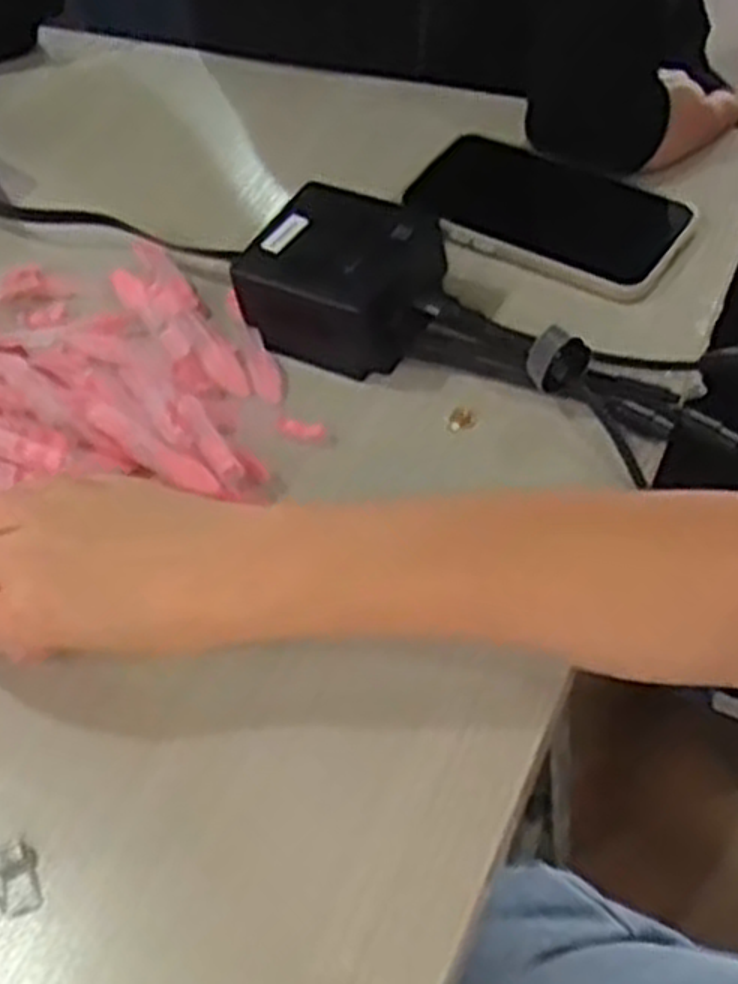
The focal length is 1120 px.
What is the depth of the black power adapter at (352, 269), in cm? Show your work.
Edges: (233, 260), (424, 326)
Real size parallel to the image plane ≈ 9.8 cm
Size in pixels = √((424 − 233)² + (326 − 260)²) = 202 px
Distance = focal length × real size ÷ size in pixels = 1120 × 9.8 ÷ 202 = 54.3 cm
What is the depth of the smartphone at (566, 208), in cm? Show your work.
Edges: (424, 169), (673, 261)
Real size parallel to the image plane ≈ 13.6 cm
Size in pixels = √((673 − 424)² + (261 − 169)²) = 265 px
Distance = focal length × real size ÷ size in pixels = 1120 × 13.6 ÷ 265 = 57.5 cm
